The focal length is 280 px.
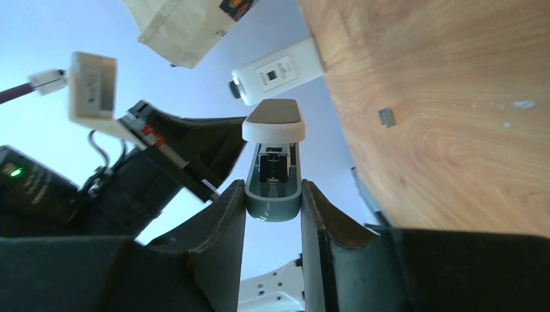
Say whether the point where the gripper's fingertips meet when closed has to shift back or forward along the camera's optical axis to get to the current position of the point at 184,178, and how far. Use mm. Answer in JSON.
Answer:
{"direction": "forward", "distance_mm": 90}

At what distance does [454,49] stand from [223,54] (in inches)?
23.78

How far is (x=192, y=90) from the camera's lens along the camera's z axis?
684mm

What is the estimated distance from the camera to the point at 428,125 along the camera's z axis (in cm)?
17.3

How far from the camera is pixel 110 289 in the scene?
0.036 metres

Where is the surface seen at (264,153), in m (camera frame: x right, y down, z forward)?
(-0.004, 0.000, 0.145)

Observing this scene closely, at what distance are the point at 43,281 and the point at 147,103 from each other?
9.16 inches

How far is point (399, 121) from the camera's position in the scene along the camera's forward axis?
22.5cm

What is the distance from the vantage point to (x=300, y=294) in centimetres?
38.7

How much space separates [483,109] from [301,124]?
0.077 meters

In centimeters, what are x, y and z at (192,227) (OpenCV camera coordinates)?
(-2.4, 2.2, 8.4)

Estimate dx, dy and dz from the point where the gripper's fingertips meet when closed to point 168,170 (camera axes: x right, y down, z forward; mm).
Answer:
(-80, -5, 80)

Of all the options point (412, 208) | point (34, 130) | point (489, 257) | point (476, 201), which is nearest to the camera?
point (489, 257)

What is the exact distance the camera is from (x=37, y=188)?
0.186 metres

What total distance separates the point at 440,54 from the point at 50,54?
0.855 m

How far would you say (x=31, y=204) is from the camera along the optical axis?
183 millimetres

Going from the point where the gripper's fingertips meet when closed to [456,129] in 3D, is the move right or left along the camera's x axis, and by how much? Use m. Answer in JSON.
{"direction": "right", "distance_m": 0.101}

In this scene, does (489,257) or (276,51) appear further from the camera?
(276,51)

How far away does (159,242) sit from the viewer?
0.071m

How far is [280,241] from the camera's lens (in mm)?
773

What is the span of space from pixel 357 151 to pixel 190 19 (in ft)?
1.170

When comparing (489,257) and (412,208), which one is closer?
(489,257)

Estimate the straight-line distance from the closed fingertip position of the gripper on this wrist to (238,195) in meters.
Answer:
0.029

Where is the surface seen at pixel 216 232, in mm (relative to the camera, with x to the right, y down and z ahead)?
(-17, 23, 83)

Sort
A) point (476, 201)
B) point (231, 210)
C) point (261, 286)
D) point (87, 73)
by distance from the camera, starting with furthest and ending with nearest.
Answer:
point (261, 286) → point (87, 73) → point (476, 201) → point (231, 210)

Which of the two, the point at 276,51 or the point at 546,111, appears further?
the point at 276,51

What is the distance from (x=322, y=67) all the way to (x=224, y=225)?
47.1cm
